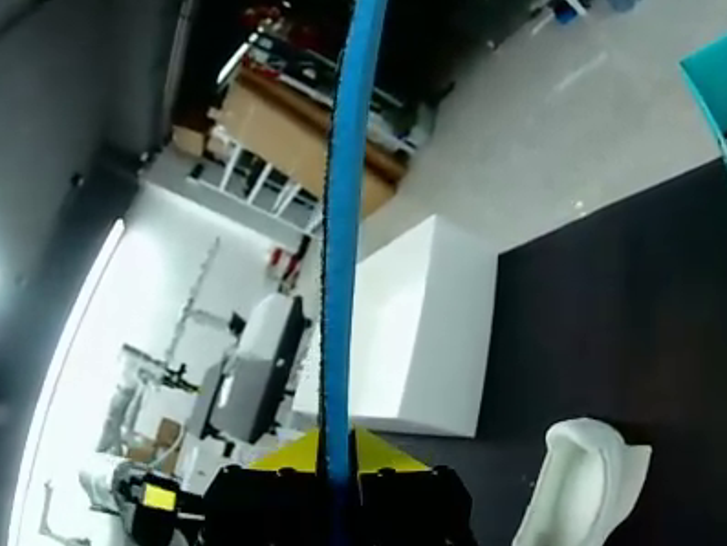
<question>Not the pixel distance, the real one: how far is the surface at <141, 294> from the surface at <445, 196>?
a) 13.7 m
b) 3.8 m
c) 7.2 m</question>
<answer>b) 3.8 m</answer>
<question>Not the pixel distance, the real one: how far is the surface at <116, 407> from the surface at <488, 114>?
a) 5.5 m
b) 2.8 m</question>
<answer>b) 2.8 m</answer>
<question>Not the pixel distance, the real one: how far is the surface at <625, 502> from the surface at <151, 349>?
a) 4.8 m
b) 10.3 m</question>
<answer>a) 4.8 m</answer>
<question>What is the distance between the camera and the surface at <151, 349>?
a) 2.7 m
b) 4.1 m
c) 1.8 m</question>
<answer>b) 4.1 m</answer>
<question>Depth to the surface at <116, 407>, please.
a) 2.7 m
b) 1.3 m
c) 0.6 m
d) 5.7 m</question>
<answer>b) 1.3 m</answer>
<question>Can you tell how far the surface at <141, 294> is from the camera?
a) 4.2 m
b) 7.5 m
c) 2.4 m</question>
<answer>a) 4.2 m</answer>
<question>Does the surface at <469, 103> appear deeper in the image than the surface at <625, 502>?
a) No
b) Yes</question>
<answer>b) Yes</answer>
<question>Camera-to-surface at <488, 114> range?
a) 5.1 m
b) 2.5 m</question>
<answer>b) 2.5 m</answer>
